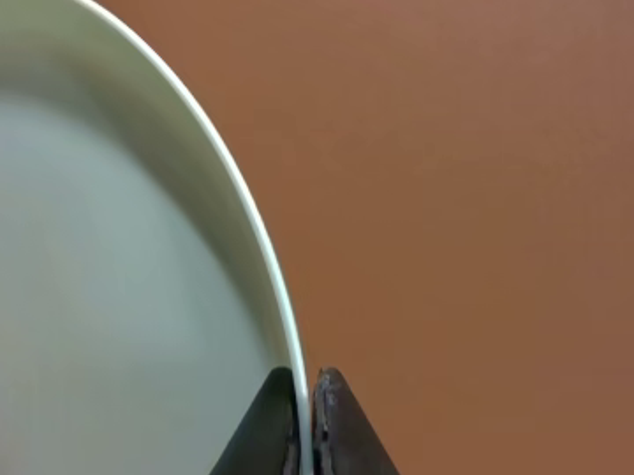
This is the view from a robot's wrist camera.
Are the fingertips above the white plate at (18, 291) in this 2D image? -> no
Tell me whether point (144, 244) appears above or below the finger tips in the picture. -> above
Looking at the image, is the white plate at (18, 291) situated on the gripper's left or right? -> left
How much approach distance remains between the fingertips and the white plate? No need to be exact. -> 0.03 meters
